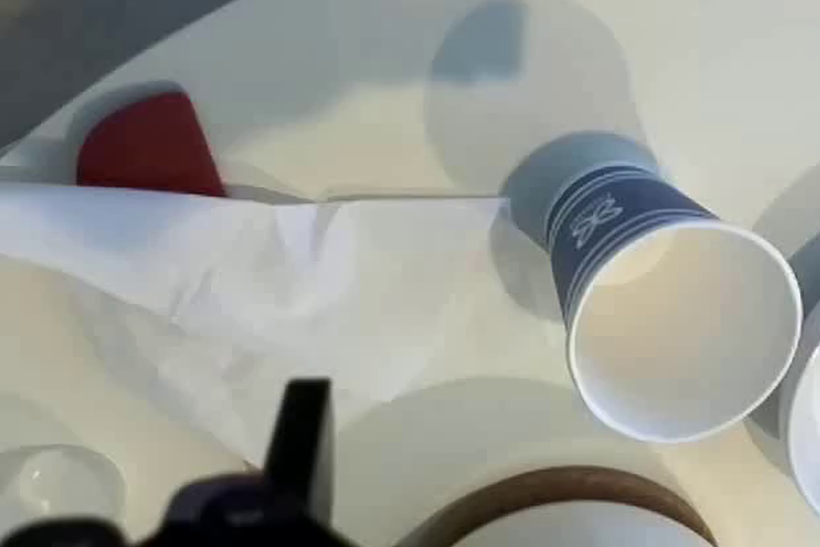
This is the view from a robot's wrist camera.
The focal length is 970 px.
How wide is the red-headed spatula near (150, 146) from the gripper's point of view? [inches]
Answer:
2.0
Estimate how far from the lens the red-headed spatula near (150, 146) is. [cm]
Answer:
40.8
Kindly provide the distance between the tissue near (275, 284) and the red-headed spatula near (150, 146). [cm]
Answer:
8.7
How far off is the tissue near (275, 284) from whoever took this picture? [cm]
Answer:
45.5
